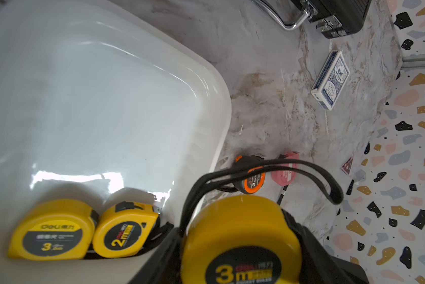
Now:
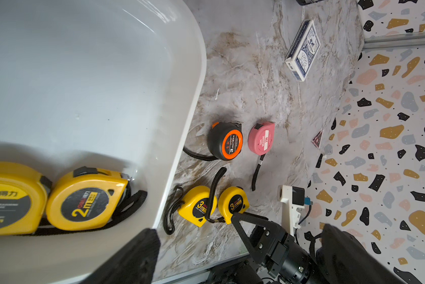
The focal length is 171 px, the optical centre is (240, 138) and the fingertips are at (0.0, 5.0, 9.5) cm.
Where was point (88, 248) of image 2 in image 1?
[123, 274]
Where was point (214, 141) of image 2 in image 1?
[237, 177]
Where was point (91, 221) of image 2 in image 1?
[127, 249]
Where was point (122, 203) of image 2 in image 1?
[153, 232]
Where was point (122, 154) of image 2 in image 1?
[154, 188]
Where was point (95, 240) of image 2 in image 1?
[129, 265]
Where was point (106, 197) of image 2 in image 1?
[140, 229]
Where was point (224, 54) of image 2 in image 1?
[249, 93]
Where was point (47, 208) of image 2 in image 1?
[93, 238]
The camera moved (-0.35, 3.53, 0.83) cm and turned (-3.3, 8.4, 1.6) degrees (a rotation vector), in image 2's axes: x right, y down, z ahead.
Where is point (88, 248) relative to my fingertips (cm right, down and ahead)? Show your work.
In image 1: (123, 274)
Lens distortion: small
With the camera's turn undone = (123, 274) rotated by (3.3, -8.4, -1.6) degrees = (93, 277)
Parallax in y = 277 − 248 = 29 px
Pixels from centre = 277 − 138 = 139 px
Depth = (focal length × move down − pixels from centre × move ahead) ÷ parallax = (171 × 3.53 − 139 × 0.83) ÷ 29 = (603.63 − 115.37) ÷ 29 = 488.26 ÷ 29 = 16.8 cm
Right of the camera ≈ -15.0 cm
Down from the camera ≈ 10.0 cm
Offset = (right, down, depth) − fingertips = (-15.0, 10.0, 16.8) − (0.0, 5.0, 9.5) = (-15.0, 5.0, 7.3) cm
If I closed now, would that point be between the fingertips? no
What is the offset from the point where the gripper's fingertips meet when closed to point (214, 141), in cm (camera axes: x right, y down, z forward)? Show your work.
In image 1: (237, 177)
Lens distortion: small, but non-square pixels can throw off triangulation
Depth ≈ 25.4 cm
Right of the camera = (x − centre x) × depth ÷ focal length = (214 − 240) × 25.4 ÷ 171 = -3.9 cm
Down from the camera = (y − centre y) × depth ÷ focal length = (141 − 138) × 25.4 ÷ 171 = 0.4 cm
Offset = (right, down, depth) − fingertips = (-3.9, 0.4, 25.4) − (0.0, 5.0, 9.5) = (-3.9, -4.6, 15.9) cm
If I closed now, would that point be between the fingertips? no
